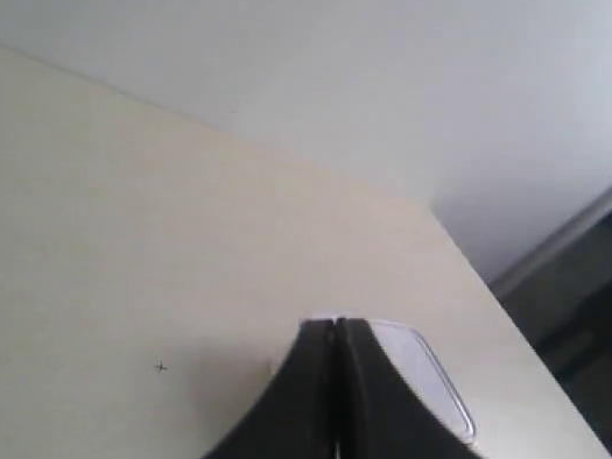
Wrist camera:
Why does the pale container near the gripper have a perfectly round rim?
It doesn't; its rim is rectangular with rounded corners

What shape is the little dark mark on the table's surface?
A small cross

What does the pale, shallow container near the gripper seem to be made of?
Probably plastic

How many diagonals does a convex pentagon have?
A convex pentagon has five diagonals.

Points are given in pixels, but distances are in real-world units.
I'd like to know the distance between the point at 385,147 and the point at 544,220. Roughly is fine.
It comes to 59 centimeters.

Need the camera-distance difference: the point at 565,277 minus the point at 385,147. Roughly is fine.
It's 104 centimeters deeper.

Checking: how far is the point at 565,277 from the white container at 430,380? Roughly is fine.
It's about 167 centimeters.

